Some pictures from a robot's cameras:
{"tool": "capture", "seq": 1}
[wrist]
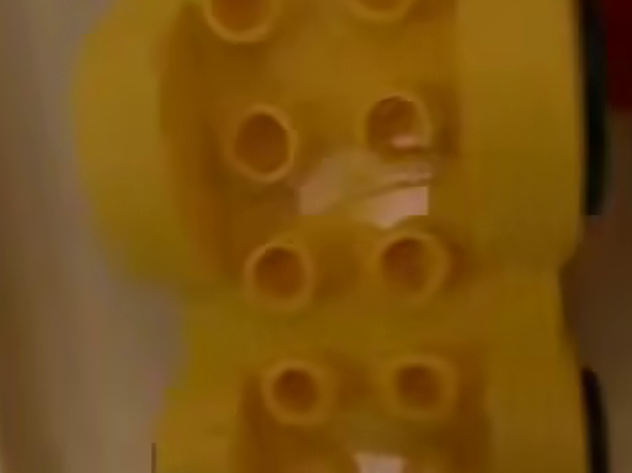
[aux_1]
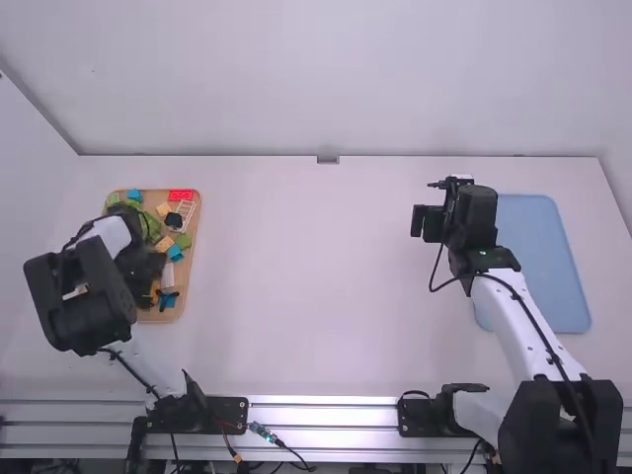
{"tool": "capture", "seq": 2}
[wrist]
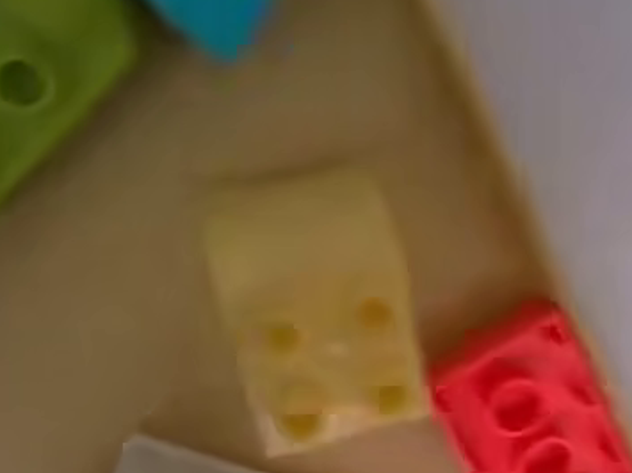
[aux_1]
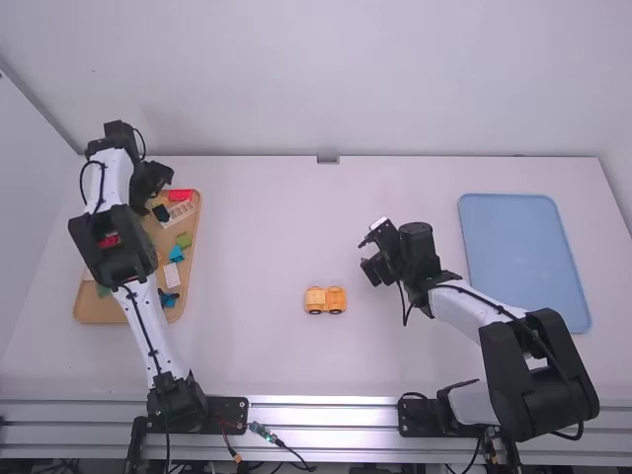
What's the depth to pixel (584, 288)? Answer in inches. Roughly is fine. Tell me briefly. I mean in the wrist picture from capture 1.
Pixel (584, 288) has a depth from the camera of 4in.
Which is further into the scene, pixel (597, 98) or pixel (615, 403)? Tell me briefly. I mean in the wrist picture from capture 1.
Comparing how far pixel (597, 98) and pixel (615, 403) are from the camera, the farther is pixel (615, 403).
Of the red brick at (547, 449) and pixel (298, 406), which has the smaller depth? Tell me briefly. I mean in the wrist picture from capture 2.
Checking the red brick at (547, 449) against pixel (298, 406), the one with less depth is pixel (298, 406).
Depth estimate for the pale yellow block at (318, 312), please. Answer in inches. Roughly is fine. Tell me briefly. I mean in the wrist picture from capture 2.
The pale yellow block at (318, 312) is at a depth of 5in.
